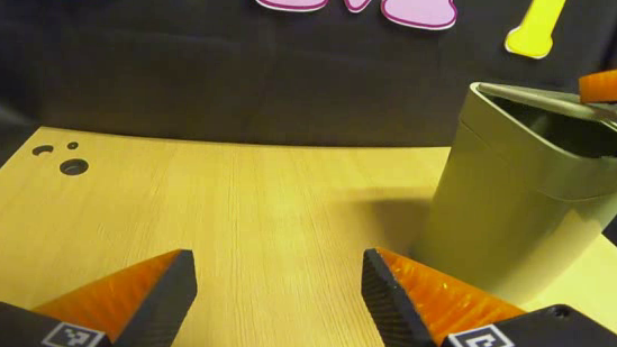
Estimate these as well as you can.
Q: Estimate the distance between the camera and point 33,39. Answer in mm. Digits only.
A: 438
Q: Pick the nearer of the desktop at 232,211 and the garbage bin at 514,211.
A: garbage bin
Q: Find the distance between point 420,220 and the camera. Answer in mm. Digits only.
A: 611
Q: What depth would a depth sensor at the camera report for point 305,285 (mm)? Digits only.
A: 469
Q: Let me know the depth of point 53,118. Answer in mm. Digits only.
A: 596
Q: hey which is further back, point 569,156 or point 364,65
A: point 364,65
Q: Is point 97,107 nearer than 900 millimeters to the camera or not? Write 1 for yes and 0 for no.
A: 1
